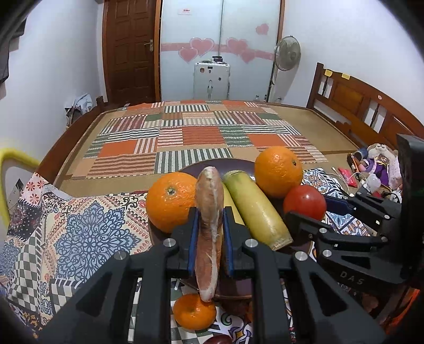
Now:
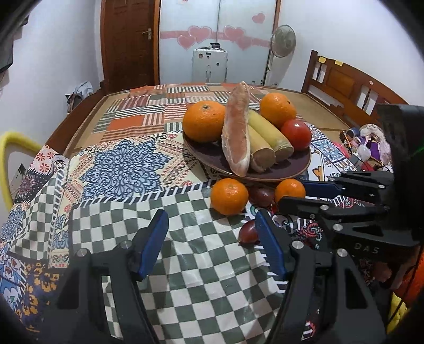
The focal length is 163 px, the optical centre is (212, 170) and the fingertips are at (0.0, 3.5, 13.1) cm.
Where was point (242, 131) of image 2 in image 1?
[207, 251]
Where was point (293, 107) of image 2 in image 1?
[299, 170]
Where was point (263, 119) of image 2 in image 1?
[257, 192]
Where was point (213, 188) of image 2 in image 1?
[174, 307]
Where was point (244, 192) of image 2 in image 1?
[210, 312]
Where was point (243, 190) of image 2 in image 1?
[208, 311]
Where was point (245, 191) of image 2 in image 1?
[211, 311]
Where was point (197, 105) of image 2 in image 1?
[161, 187]
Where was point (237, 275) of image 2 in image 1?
out of view
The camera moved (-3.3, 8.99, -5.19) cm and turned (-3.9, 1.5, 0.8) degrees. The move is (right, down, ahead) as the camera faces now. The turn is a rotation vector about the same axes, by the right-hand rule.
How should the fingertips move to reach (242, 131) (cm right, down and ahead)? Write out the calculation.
In image 1: (207, 251)
Lens distortion: small
Without the rotation = (207, 251) rotated by (3.9, -1.5, -0.8) degrees = (204, 238)
Disparity in y = 238 − 131 = 107 px
Pixels from centre = 238 − 170 = 68 px
Depth = (focal length × move down − pixels from centre × move ahead) / disparity = (163 × 8.99 − 68 × (-5.19)) / 107 = (1465.37 − (-352.92)) / 107 = 1818.29 / 107 = 17.0 cm
Right of the camera ≈ 3.2 cm
Down from the camera ≈ -4.3 cm
Offset = (right, down, depth) − fingertips = (3.2, -4.3, 17.0) − (0.0, 3.5, 13.1) = (3.2, -7.8, 3.9) cm
If I closed now, would that point be between the fingertips? no
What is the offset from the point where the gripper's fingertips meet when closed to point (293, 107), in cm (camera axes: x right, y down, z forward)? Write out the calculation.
In image 1: (299, 170)
Lens distortion: too large to triangulate
Estimated depth ≈ 23.1 cm
Right of the camera ≈ 13.4 cm
Down from the camera ≈ -10.4 cm
Offset = (right, down, depth) − fingertips = (13.4, -10.4, 23.1) − (0.0, 3.5, 13.1) = (13.4, -13.9, 10.0) cm
If I closed now, would that point be between the fingertips? no
